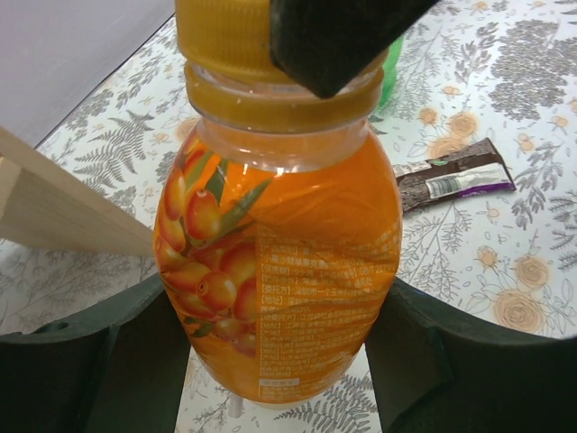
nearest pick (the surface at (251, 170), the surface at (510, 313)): the surface at (251, 170)
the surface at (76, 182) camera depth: 9.9 in
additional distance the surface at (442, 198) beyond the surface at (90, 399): 11.4 in
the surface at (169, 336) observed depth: 4.2 in
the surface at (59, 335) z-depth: 2.6 in
